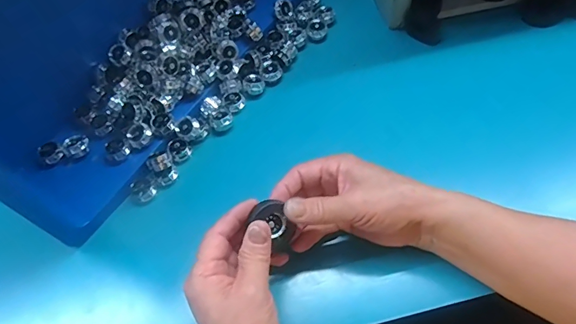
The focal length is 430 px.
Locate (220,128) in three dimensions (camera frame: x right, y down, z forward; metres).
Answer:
(-0.072, -0.036, 0.452)

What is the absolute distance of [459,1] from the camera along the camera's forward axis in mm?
518

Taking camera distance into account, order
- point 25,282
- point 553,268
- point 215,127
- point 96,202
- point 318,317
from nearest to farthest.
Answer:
point 553,268
point 318,317
point 96,202
point 215,127
point 25,282

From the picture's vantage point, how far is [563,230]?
0.310 m

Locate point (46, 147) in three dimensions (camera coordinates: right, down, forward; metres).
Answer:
(-0.244, -0.014, 0.430)

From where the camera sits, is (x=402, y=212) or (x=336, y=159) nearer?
(x=402, y=212)

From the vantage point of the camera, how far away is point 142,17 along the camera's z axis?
494 mm

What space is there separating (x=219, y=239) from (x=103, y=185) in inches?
6.42

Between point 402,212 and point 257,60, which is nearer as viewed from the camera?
point 402,212

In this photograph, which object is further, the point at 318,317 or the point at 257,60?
the point at 257,60

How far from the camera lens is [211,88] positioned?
1.542 ft

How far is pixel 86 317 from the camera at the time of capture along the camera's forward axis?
1208mm

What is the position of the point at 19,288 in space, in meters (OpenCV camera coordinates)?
(-0.719, 0.338, 1.139)

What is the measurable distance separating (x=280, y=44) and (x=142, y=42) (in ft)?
0.512

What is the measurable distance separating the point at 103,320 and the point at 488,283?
1.171 meters

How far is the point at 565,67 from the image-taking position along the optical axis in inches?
24.16

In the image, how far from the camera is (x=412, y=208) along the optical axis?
31.9cm

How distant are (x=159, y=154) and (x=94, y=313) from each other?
1.001m

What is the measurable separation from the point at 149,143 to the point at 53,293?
978mm

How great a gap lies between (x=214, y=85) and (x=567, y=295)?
374mm

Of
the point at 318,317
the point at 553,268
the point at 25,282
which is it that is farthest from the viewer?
the point at 25,282

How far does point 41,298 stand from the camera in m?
1.163

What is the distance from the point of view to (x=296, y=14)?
1.741ft
